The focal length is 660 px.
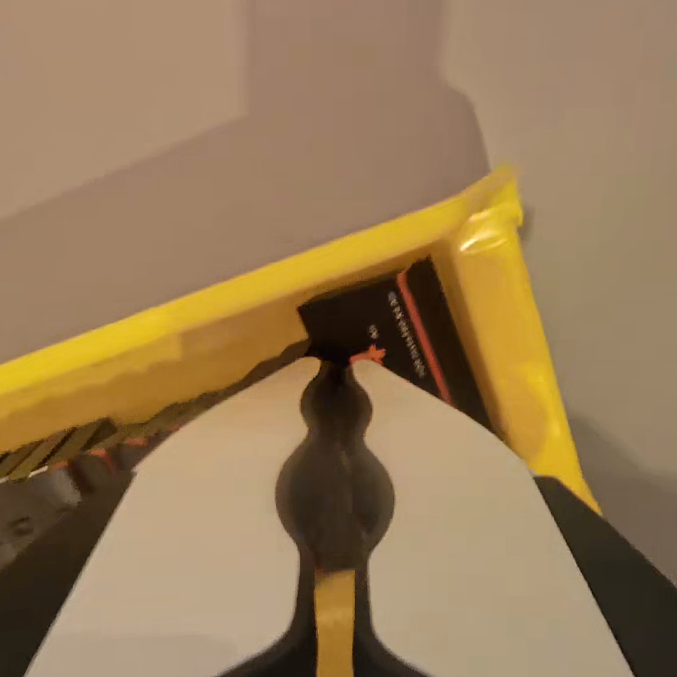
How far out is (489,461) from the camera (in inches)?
3.78

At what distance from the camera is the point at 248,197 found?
0.19 meters

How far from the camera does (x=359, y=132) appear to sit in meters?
0.18

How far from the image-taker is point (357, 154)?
0.18m

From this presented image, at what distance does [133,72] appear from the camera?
0.602 feet

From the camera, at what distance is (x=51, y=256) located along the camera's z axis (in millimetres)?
200

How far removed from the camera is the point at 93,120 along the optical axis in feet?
0.62

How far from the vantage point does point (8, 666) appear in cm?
6.4

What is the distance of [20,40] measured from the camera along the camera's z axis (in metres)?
0.18
